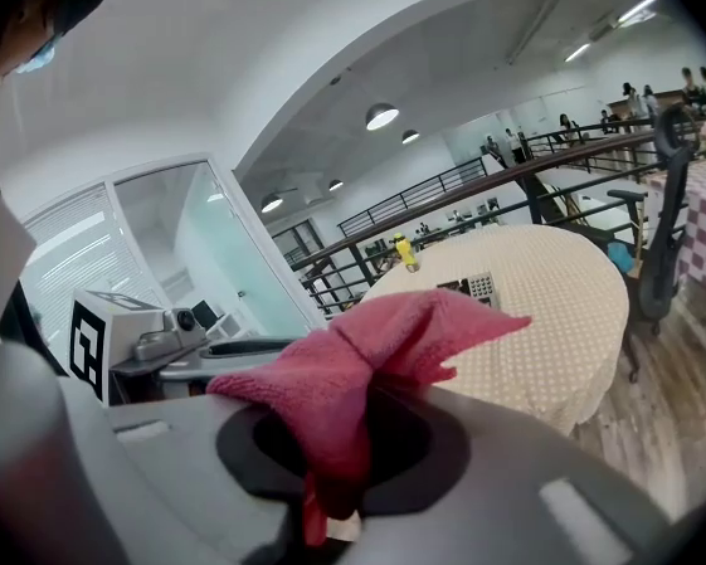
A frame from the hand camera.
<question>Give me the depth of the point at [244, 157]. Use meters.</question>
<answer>approx. 1.651 m</answer>
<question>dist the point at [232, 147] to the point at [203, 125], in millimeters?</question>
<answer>approx. 530 mm</answer>
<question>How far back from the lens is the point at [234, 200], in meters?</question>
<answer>approx. 1.723 m</answer>
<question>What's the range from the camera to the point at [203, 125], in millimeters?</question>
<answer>approx. 1424 mm</answer>
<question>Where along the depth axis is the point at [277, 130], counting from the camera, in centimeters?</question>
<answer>approx. 151.8 cm</answer>
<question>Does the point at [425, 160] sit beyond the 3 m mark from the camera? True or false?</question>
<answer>true</answer>
